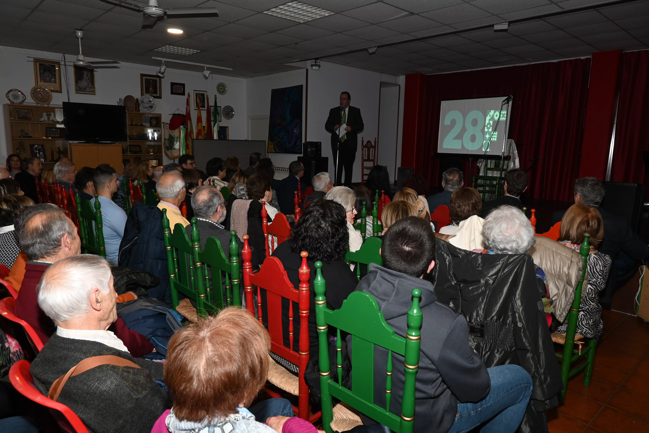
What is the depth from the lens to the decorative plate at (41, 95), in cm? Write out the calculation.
Opposite edges: (30, 94), (52, 94)
Physical size across the line of sight ≈ 35.5 cm
Apparent size = 52 - 30 = 22 px
Focal length ≈ 430 px
Distance = focal length · physical size / apparent size = 430 · 35.5 / 22 = 693.9 cm
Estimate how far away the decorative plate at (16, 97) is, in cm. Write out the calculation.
Opposite edges: (5, 96), (25, 96)
Physical size across the line of sight ≈ 31.9 cm
Apparent size = 25 - 5 = 20 px
Distance = focal length · physical size / apparent size = 430 · 31.9 / 20 = 685.9 cm
